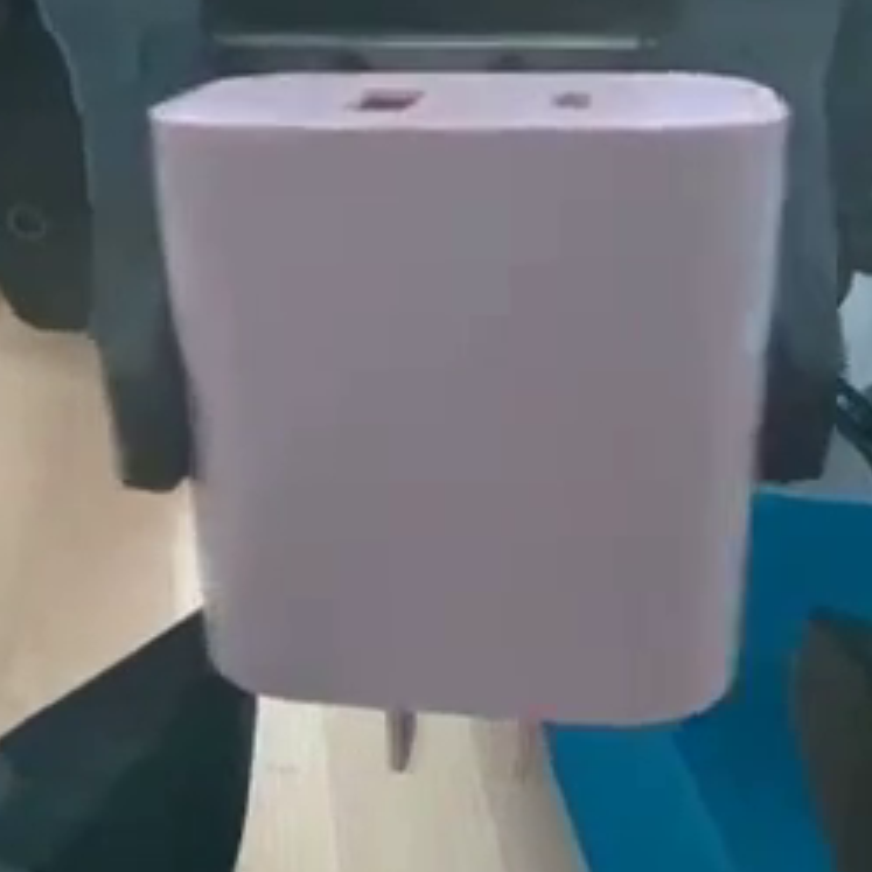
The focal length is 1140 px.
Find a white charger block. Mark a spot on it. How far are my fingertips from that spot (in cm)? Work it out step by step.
Where the fingertips would meet: pixel (555, 678), depth ≈ 10.9 cm
White charger block: pixel (471, 246), depth ≈ 7.2 cm
Ahead = object depth - fingertip depth = 7.2 - 10.9 = -3.7 cm
Right of the fingertips ≈ -0.9 cm
Down from the fingertips ≈ -3.4 cm
Distance = √(ahead² + right² + down²) = √((-3.7)² + (-0.9)² + (-3.4)²) = 5.1 cm
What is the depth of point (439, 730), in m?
0.36
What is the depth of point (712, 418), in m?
0.07
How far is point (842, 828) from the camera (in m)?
0.09
